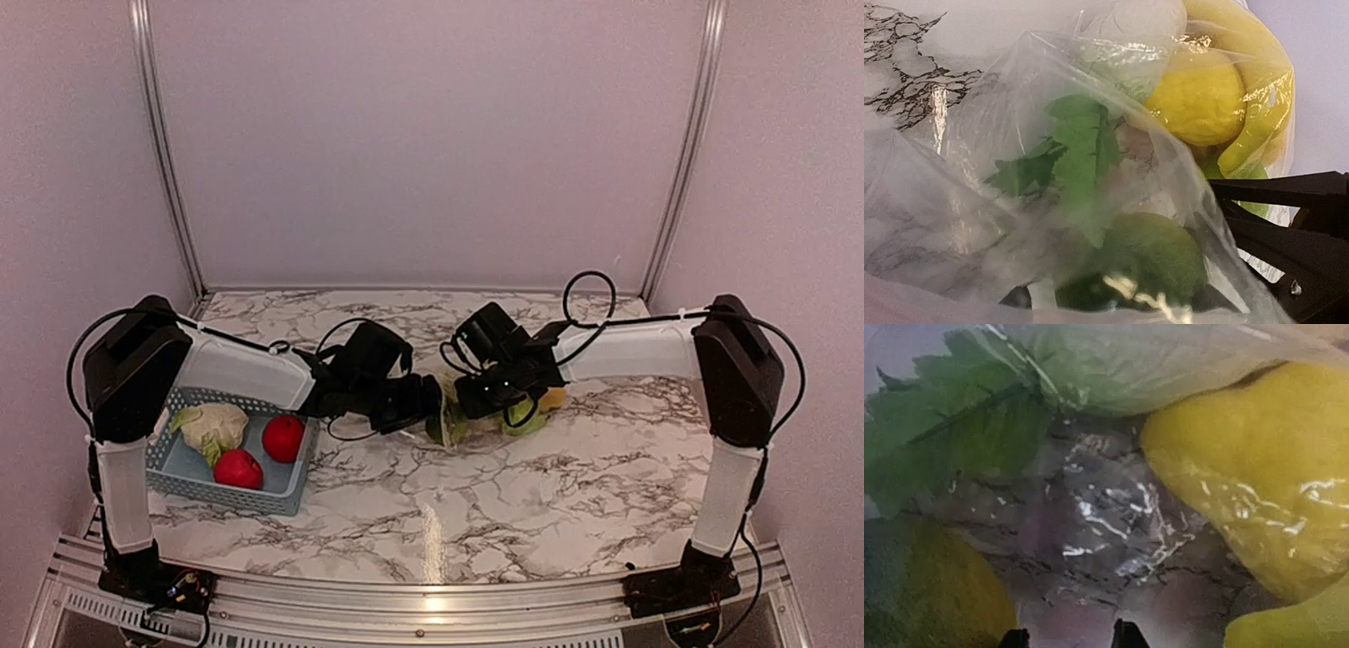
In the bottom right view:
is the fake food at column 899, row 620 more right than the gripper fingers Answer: No.
